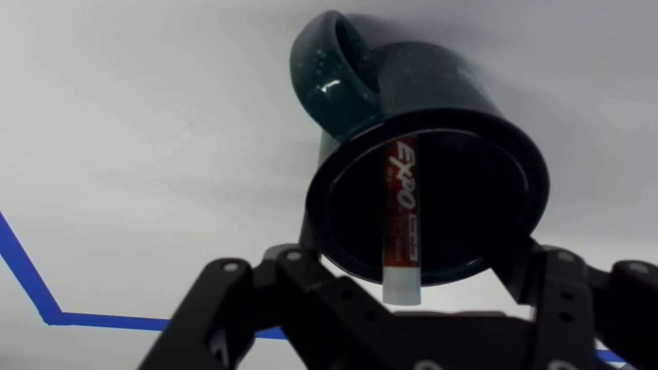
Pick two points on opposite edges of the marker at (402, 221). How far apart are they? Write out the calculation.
True size ≈ 1.6 cm
Edge pixels: (384, 221), (418, 221)
Apparent size = 418 − 384 = 34 px
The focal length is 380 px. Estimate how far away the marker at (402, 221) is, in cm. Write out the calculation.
Distance from the camera = focal length × true size ÷ apparent size = 380 × 1.6 ÷ 34 = 17.9 cm
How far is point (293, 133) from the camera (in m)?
0.242
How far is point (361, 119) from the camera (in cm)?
14.0
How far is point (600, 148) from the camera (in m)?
0.245
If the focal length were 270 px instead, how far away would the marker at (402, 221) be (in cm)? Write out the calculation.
Distance from the camera = focal length × true size ÷ apparent size = 270 × 1.6 ÷ 34 = 12.7 cm
